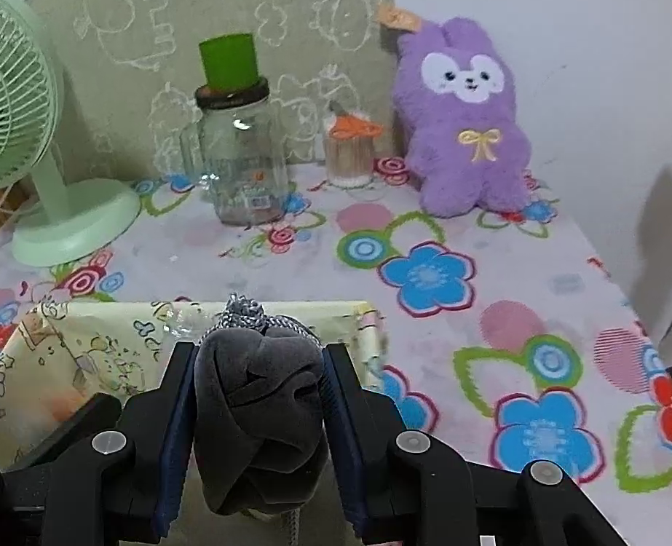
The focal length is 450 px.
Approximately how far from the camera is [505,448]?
0.816 feet

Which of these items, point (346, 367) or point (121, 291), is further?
point (121, 291)

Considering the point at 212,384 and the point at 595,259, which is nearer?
the point at 212,384

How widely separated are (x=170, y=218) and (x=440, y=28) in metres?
0.378

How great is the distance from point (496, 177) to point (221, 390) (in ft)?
1.290

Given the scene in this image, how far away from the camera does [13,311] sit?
1.178 feet

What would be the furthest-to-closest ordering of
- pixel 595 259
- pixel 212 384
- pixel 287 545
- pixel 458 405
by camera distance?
1. pixel 595 259
2. pixel 458 405
3. pixel 287 545
4. pixel 212 384

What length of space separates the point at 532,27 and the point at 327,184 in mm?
332

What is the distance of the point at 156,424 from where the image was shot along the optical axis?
7.9 cm

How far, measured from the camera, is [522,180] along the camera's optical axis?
43.4cm

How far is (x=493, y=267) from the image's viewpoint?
1.244ft

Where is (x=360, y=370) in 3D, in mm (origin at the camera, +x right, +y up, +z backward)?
(11, -41, -188)

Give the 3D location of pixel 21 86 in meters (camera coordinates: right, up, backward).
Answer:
(-0.252, 0.152, -0.276)

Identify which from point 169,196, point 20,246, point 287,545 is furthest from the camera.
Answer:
point 169,196

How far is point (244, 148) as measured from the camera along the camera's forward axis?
0.399 metres

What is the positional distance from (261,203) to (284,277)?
89 mm

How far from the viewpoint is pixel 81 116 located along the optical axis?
19.58 inches

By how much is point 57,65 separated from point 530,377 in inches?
17.63

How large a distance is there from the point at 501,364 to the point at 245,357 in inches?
9.77

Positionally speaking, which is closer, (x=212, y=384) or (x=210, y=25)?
(x=212, y=384)

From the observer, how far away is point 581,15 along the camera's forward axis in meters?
0.446

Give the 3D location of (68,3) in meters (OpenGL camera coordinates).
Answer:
(-0.312, 0.329, -0.400)

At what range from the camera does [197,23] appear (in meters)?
0.442
